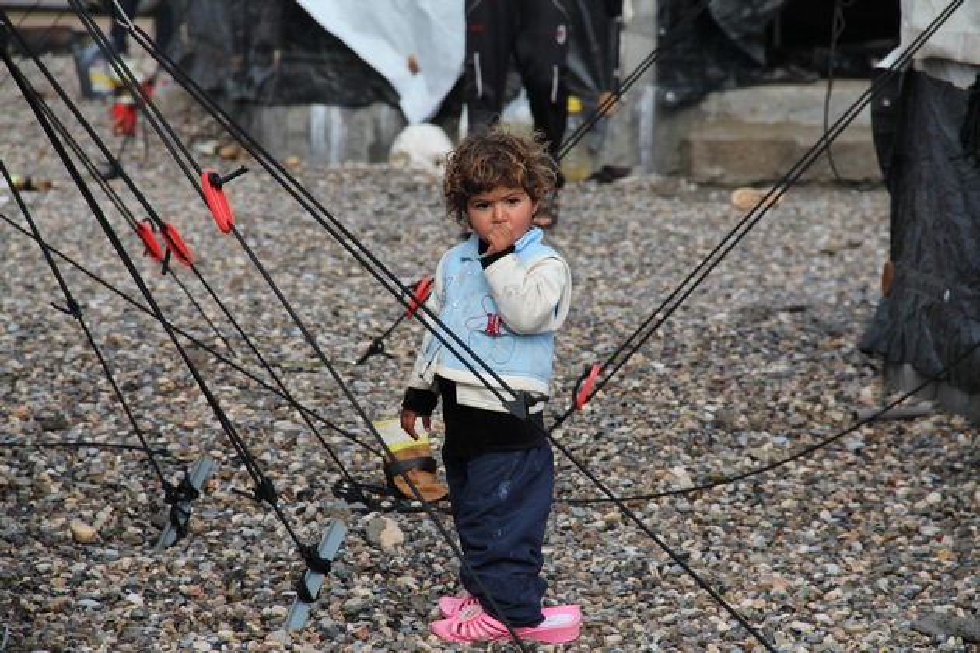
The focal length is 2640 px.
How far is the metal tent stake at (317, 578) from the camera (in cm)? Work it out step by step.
Endpoints: (341, 520), (289, 632)
Physical span ≈ 30.1 cm
Apparent span = sqrt((341 - 289)^2 + (632 - 520)^2) = 123 px
Distance from the camera = focal length * physical span / apparent span = 2640 * 30.1 / 123 = 646.0 cm
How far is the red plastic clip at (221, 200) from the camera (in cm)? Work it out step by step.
Endpoints: (241, 166), (223, 233)
Physical span ≈ 15.0 cm
Apparent span = sqrt((241 - 223)^2 + (233 - 166)^2) = 69 px
Distance from the camera = focal length * physical span / apparent span = 2640 * 15.0 / 69 = 573.9 cm
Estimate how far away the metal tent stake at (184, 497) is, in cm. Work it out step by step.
Endpoints: (202, 455), (159, 550)
Physical span ≈ 29.7 cm
Apparent span = sqrt((202 - 159)^2 + (550 - 455)^2) = 104 px
Distance from the camera = focal length * physical span / apparent span = 2640 * 29.7 / 104 = 753.9 cm
